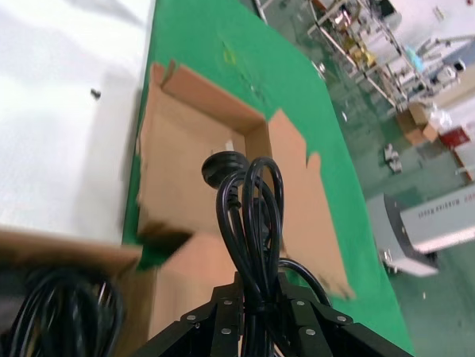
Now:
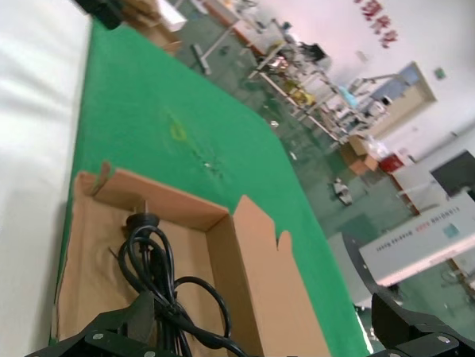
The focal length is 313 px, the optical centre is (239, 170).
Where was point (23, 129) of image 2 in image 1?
[113, 34]
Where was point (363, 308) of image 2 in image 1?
[395, 270]
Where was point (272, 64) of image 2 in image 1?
[334, 20]
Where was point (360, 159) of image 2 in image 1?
[418, 128]
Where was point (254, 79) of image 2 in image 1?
[313, 34]
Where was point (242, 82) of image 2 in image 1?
[300, 37]
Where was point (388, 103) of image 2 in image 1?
[461, 69]
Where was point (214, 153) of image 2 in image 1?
[260, 80]
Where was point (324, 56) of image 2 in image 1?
[393, 11]
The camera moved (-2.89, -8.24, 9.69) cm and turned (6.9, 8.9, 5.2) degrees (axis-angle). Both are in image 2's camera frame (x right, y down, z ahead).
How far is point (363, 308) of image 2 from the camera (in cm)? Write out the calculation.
Match in image 1: (395, 270)
Lens distortion: small
Corrected for the turn = (395, 270) rotated by (-6.9, -8.9, -5.2) degrees = (353, 293)
Shift in y = 293 - 308 = -15 px
Pixels from centre = 293 - 170 = 123 px
Depth = (focal length × move down - pixels from centre × move ahead) / shift = (313 × (-8.24) - 123 × 9.69) / (-15) = (-2579.12 - 1191.87) / (-15) = -3770.99 / (-15) = 251.4 cm
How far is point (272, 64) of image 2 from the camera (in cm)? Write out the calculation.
Match in image 1: (334, 20)
Lens distortion: small
Corrected for the turn = (334, 20) rotated by (-6.9, -8.9, -5.2) degrees = (269, 63)
Shift in x = 269 - 272 = -3 px, too small to triangulate
Depth ≈ 492.5 cm
